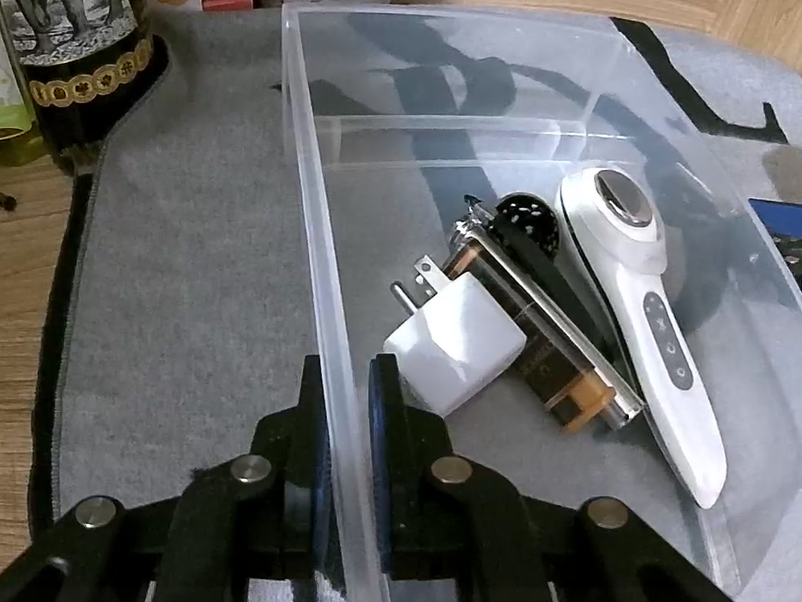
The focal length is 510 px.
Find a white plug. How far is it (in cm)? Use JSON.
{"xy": [456, 341], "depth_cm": 14.4}
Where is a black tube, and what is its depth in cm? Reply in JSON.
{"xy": [525, 227], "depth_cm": 19.3}
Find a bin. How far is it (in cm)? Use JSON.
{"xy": [321, 241], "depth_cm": 11.6}
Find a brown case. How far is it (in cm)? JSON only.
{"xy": [549, 346], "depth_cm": 16.4}
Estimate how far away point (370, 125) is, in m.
0.22
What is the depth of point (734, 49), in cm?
36.7
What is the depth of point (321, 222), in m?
0.12
